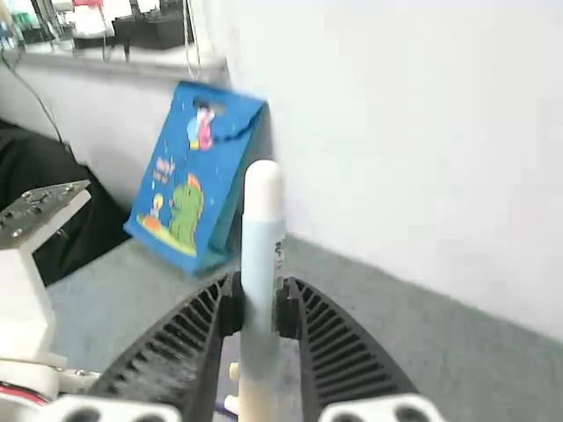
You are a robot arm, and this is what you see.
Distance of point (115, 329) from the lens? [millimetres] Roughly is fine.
Depth: 509 millimeters.

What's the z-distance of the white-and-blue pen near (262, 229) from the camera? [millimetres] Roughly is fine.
About 117 millimeters.

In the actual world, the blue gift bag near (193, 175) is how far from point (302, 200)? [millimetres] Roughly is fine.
About 160 millimeters.

